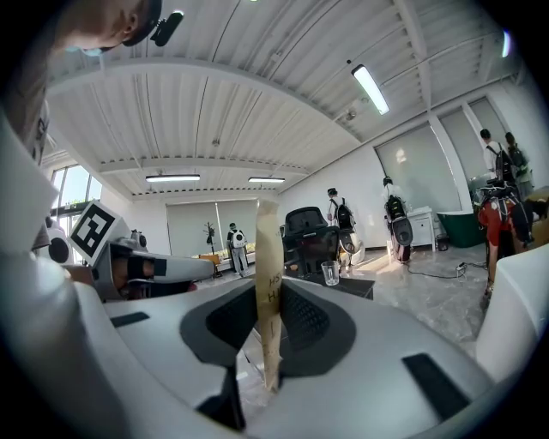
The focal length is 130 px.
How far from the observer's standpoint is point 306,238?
92.8 centimetres

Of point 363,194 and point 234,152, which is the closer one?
point 234,152

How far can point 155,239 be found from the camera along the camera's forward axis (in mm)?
3178

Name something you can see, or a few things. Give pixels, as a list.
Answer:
- flat tan strip (267, 237)

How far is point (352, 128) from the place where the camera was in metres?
2.330

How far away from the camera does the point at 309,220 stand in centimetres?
91.9

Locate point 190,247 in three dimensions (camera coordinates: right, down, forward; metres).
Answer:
(-2.748, 0.965, 3.702)

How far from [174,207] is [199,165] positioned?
2.210m

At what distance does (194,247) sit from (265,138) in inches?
149.87

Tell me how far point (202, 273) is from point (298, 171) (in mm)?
4240

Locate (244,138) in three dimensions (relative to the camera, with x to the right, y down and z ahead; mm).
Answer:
(-583, -1545, 2258)

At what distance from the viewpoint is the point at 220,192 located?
4391 mm

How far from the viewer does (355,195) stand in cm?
318.6

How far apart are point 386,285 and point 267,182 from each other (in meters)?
4.404

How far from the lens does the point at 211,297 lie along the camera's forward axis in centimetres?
6.6

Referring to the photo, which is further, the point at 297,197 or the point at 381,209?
the point at 297,197

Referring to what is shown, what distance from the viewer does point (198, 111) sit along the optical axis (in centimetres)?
139.2

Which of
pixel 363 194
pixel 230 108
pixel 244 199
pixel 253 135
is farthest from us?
pixel 244 199
